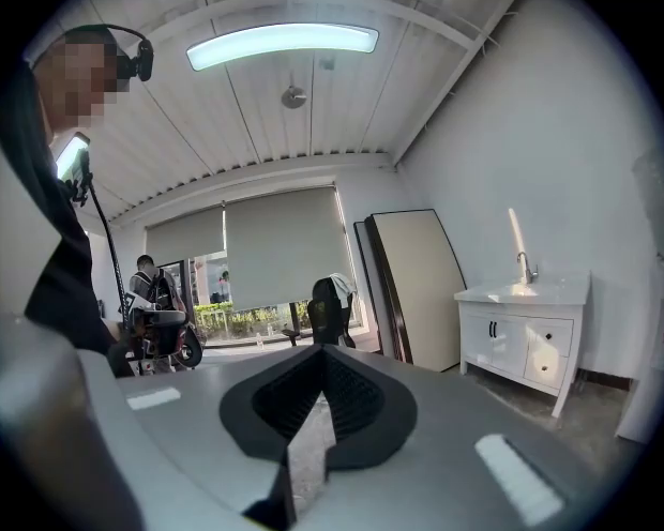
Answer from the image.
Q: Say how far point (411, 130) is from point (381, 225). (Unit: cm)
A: Estimated: 147.4 centimeters.
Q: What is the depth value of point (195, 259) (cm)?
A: I'd estimate 216.1 centimeters.
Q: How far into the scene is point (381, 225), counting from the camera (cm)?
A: 181.1 centimeters or so.
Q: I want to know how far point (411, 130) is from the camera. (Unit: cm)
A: Looks like 168.2 centimeters.
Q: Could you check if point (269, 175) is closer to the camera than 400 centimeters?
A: Yep
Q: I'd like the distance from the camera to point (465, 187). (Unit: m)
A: That's 1.404 meters.
